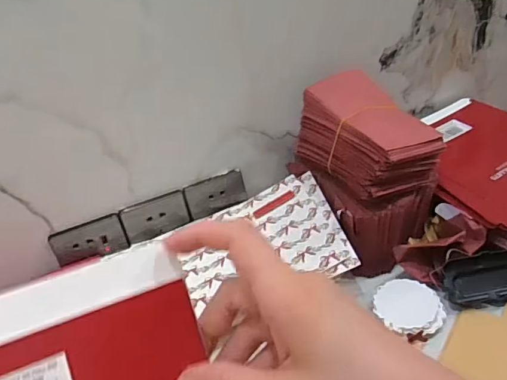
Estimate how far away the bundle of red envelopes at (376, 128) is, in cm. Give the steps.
Opposite edges: (307, 87), (427, 183)
Physical size ~ 19.8 cm
Size in pixels = sqrt((427 - 307)**2 + (183 - 87)**2) = 154 px
Focal length ~ 470 px
Depth = focal length * physical size / size in pixels = 470 * 19.8 / 154 = 60.4 cm
